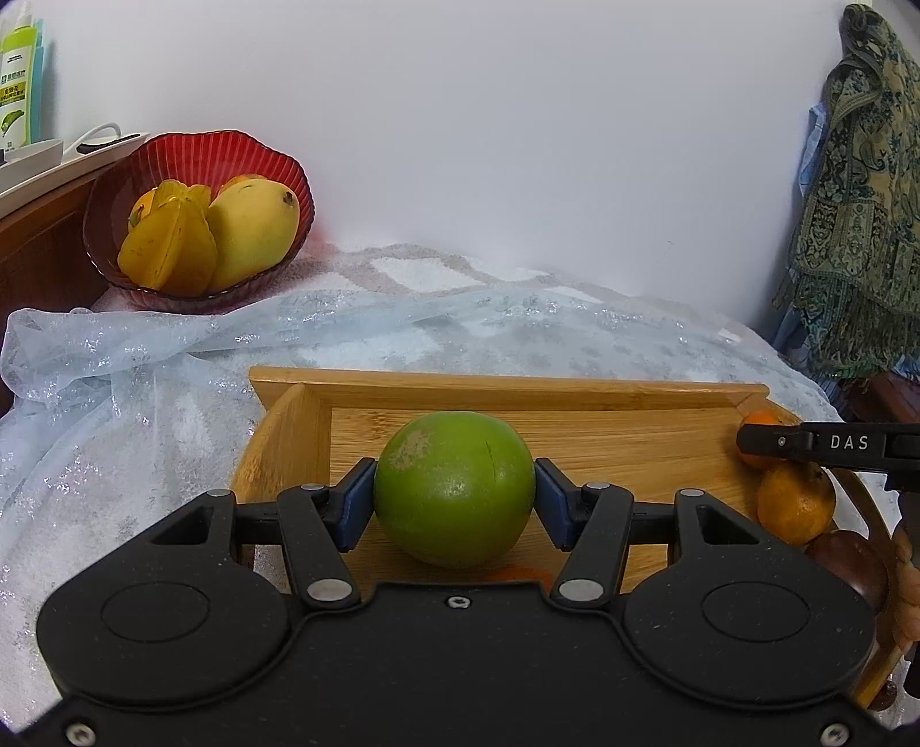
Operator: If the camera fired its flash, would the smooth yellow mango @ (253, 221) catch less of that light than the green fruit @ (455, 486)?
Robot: yes
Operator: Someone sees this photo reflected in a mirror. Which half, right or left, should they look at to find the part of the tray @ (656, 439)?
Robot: left
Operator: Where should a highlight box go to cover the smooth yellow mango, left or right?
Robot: left
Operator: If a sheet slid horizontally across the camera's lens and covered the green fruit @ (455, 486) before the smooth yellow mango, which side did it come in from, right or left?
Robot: right
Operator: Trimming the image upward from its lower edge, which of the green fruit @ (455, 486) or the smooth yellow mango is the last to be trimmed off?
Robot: the smooth yellow mango
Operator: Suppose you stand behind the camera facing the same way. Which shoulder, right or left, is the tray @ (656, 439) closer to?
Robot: right
